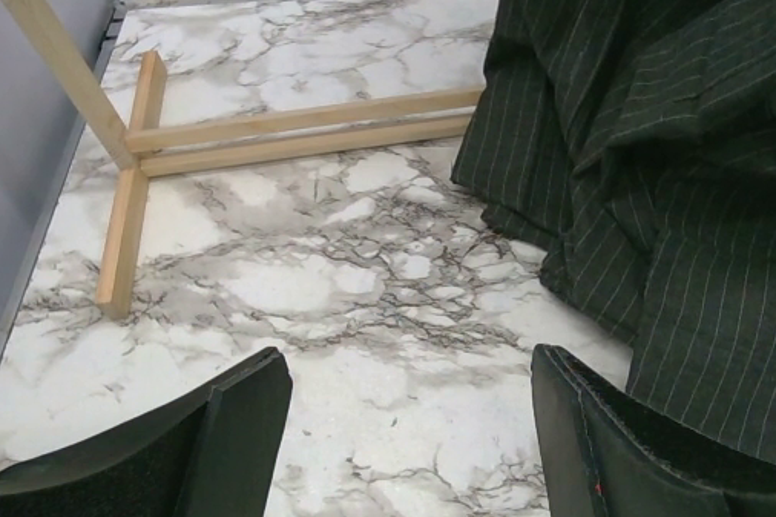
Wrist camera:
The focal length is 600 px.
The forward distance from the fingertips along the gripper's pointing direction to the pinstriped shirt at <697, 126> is 18cm.
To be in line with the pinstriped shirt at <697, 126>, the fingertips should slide 14cm to the right.
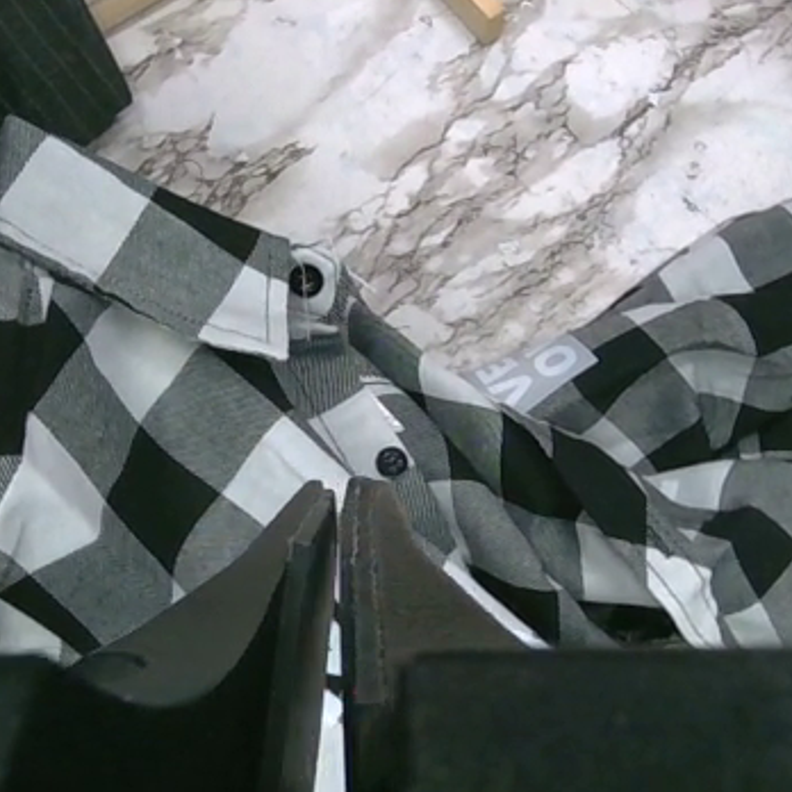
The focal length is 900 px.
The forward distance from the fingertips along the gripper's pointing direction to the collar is 14cm.
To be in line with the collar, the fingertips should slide 5cm to the left.
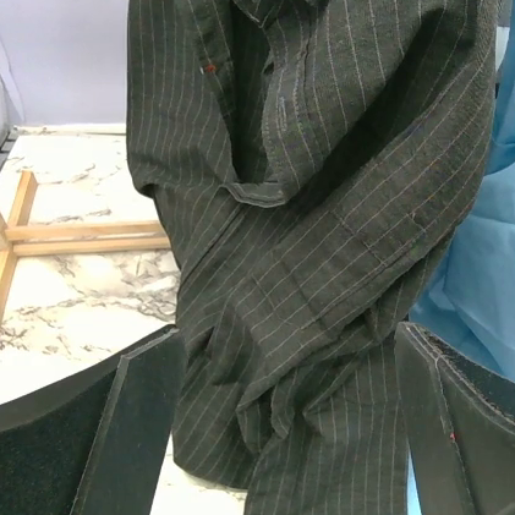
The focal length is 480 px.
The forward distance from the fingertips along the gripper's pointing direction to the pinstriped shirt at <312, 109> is 14cm.
